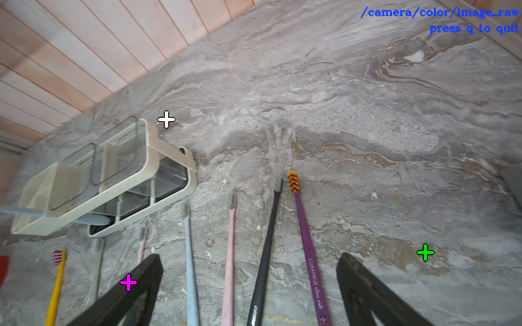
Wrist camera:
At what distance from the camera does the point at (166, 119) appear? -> 41 cm
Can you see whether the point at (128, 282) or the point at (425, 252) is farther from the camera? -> The point at (425, 252)
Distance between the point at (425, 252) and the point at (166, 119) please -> 46 cm
